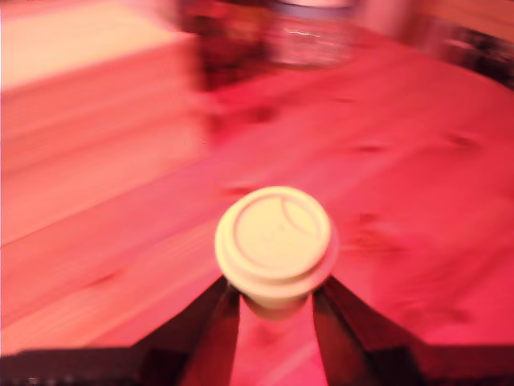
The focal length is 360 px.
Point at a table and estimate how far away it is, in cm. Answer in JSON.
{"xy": [417, 176], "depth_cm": 38.8}
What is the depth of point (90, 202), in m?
0.355
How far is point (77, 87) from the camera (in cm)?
28.9
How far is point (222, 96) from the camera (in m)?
0.497
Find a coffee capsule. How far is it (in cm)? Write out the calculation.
Position in the image: (275, 238)
Edge pixels: (241, 198), (311, 291)
Size in pixels = √((311 - 241)² + (291 - 198)²) = 116 px
True size ≈ 3.5 cm
Depth = focal length · true size / size in pixels = 360 · 3.5 / 116 = 10.9 cm
